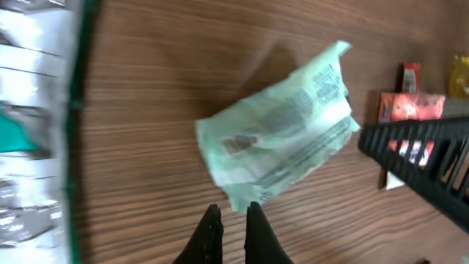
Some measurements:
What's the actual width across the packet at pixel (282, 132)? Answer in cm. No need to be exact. 7
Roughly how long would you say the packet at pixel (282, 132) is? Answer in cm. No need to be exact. 11
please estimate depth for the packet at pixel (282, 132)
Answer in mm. 161
